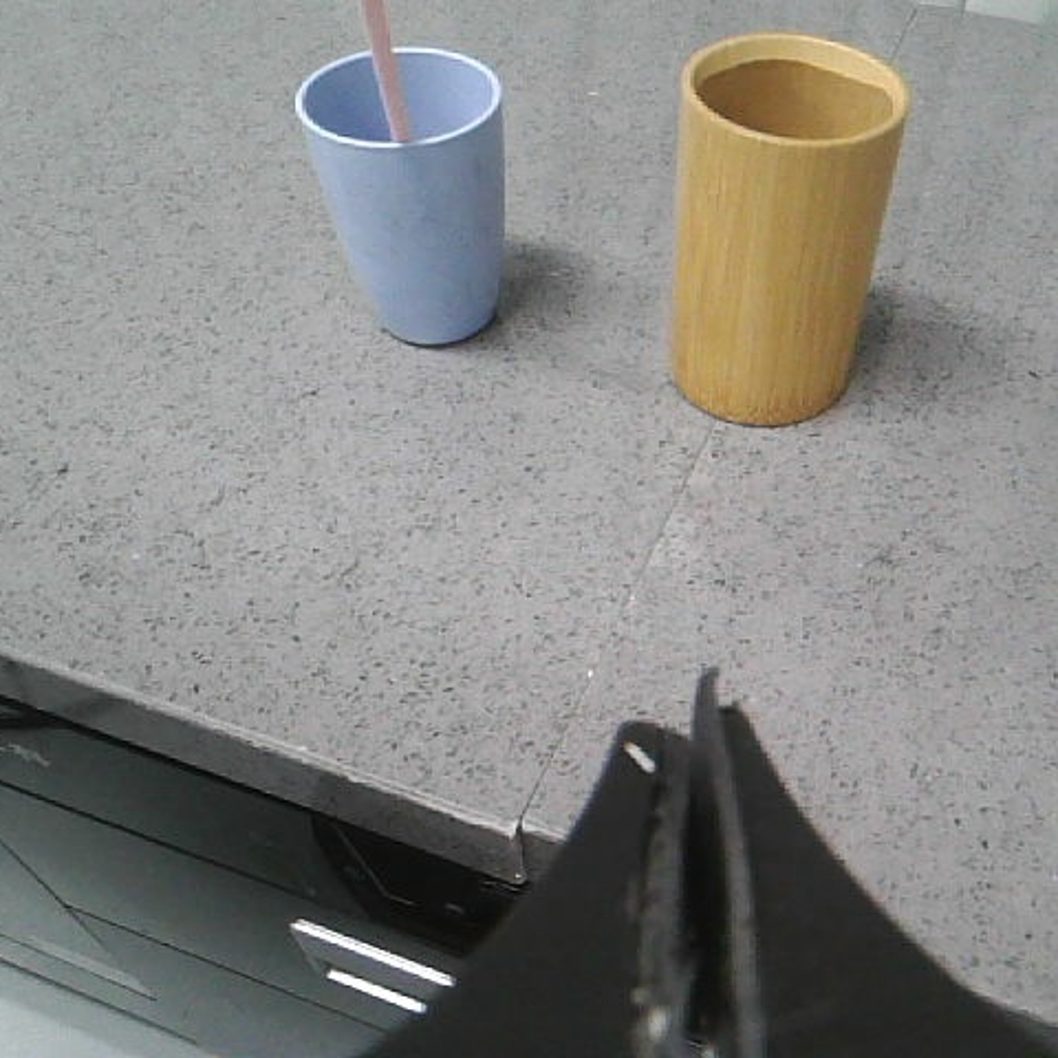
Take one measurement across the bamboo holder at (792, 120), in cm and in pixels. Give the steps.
Actual span ≈ 7.5 cm
Opposite edges: (677, 224), (877, 234)
Span in the image = √((877 − 677)² + (234 − 224)²) = 200 px
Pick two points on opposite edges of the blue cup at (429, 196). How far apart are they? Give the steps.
Actual span ≈ 6.9 cm
Opposite edges: (327, 199), (504, 194)
Span in the image = √((504 − 327)² + (199 − 194)²) = 177 px
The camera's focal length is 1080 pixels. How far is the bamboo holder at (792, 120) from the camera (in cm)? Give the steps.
Distance = focal length × actual span ÷ span in the image = 1080 × 7.5 ÷ 200 = 40.5 cm
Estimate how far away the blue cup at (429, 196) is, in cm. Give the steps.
Distance = focal length × actual span ÷ span in the image = 1080 × 6.9 ÷ 177 = 42.1 cm
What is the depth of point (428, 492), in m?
0.429
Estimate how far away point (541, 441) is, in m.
0.450
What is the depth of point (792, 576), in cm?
40.6
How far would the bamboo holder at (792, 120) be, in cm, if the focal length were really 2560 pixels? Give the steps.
Distance = focal length × actual span ÷ span in the image = 2560 × 7.5 ÷ 200 = 96.0 cm
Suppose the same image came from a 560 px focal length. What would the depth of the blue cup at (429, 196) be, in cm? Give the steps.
Distance = focal length × actual span ÷ span in the image = 560 × 6.9 ÷ 177 = 21.8 cm
